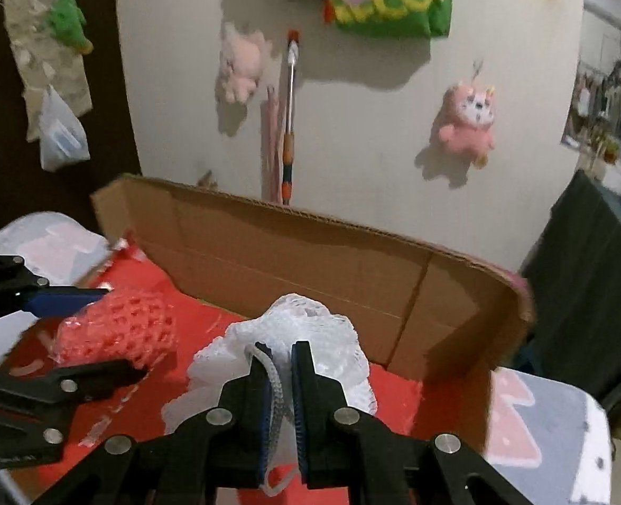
The spot at pixel column 290, row 210 appears at a camera distance of 221 mm.
From the viewpoint of this photo, the spot at pixel column 93, row 405 is 221 mm away.
Between the spot at pixel column 31, row 444 and the spot at pixel column 137, row 437, the lens is nearest to the spot at pixel column 31, row 444.
In camera coordinates, the spot at pixel column 534, row 203 has a depth of 933 mm.
From the look of it, the spot at pixel column 62, row 57 is 793 mm from the camera.
The distance between the lens and the spot at pixel column 346, row 210 is 1243 mm.
The distance separating the spot at pixel column 31, row 444 and the spot at pixel column 534, row 203 is roughly 1259 mm.
The distance from the spot at pixel column 137, row 437 to the spot at pixel column 62, row 57 is 1324 mm.
